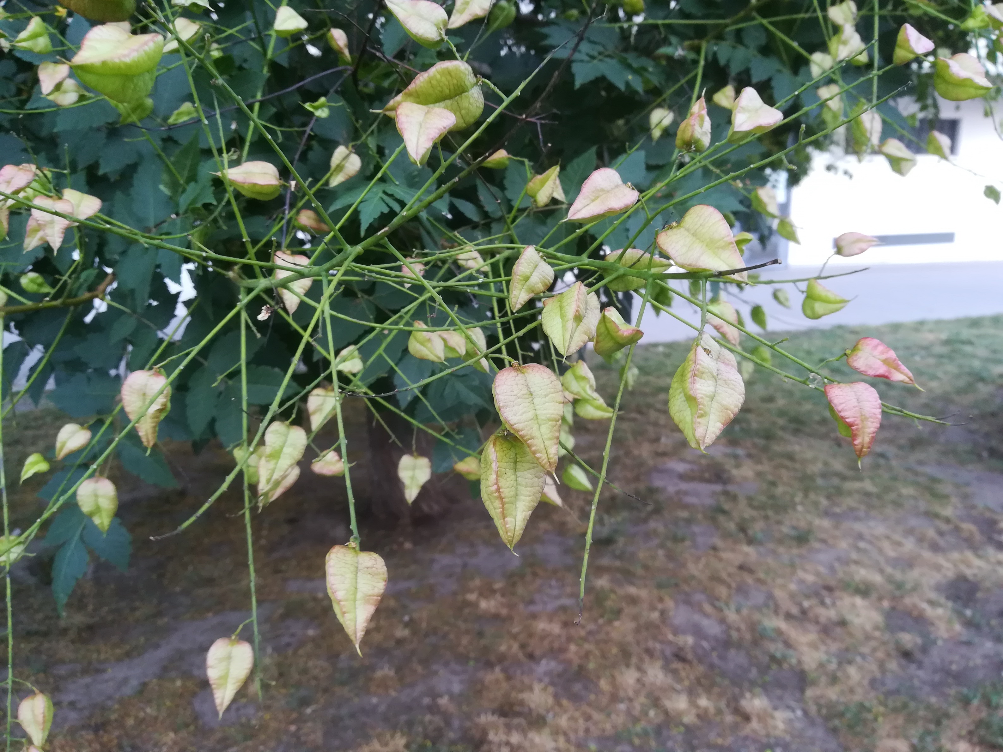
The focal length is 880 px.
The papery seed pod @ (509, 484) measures 3 centimeters across.
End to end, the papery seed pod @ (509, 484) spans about 5 centimeters.
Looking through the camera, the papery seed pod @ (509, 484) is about 36 centimeters away.
